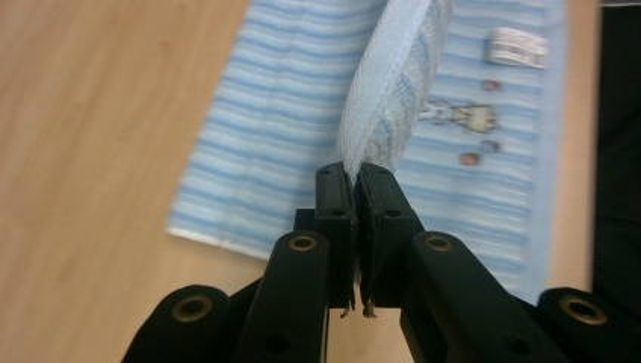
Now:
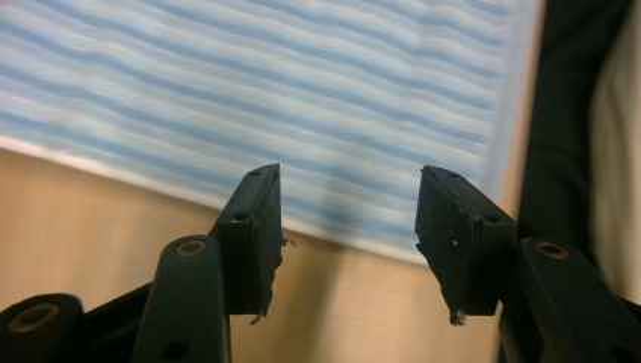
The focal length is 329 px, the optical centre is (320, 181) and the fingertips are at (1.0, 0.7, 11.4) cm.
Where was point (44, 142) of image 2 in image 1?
[217, 236]
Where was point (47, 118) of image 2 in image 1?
[218, 220]
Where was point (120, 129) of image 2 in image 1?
[258, 223]
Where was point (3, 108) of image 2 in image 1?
[195, 215]
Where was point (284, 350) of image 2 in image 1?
out of view
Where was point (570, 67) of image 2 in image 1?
[635, 146]
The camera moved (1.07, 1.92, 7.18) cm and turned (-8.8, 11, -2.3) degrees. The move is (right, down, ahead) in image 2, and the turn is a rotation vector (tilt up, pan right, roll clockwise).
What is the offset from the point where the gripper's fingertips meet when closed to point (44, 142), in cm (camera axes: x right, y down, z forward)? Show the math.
In image 1: (217, 236)
Lens distortion: small
Without the rotation = (217, 236) rotated by (8.8, -11, 2.3) degrees = (143, 181)
Parallax in x = 143 - 44 = 99 px
Pixels from centre = 143 - 320 = -177 px
Depth = (focal length * move right - pixels from centre * move ahead) / parallax = (329 * 1.07 - (-177) * 7.18) / 99 = (352.03 - (-1270.86)) / 99 = 1622.89 / 99 = 16.4 cm
Right of the camera: about -13.9 cm
Down from the camera: about -2.0 cm
Offset = (right, down, depth) - fingertips = (-13.9, -2.0, 16.4) - (1.0, 0.7, 11.4) = (-14.9, -2.7, 5.0) cm
Would closing now pinch that exact spot? no
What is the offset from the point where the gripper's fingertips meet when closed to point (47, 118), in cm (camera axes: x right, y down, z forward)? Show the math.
In image 1: (218, 220)
Lens distortion: small
Without the rotation = (218, 220) rotated by (8.8, -11, 2.3) degrees = (144, 164)
Parallax in x = 144 - 47 = 97 px
Pixels from centre = 144 - 320 = -176 px
Depth = (focal length * move right - pixels from centre * move ahead) / parallax = (329 * 1.07 - (-176) * 7.18) / 97 = (352.03 - (-1263.68)) / 97 = 1615.71 / 97 = 16.7 cm
Right of the camera = (x - centre x) * depth / focal length = (47 - 320) * 16.7 / 329 = -13.9 cm
Down from the camera = (y - centre y) * depth / focal length = (118 - 181) * 16.7 / 329 = -3.2 cm
Offset = (right, down, depth) - fingertips = (-13.9, -3.2, 16.7) - (1.0, 0.7, 11.4) = (-14.9, -3.9, 5.3) cm
Would closing now pinch that exact spot? no
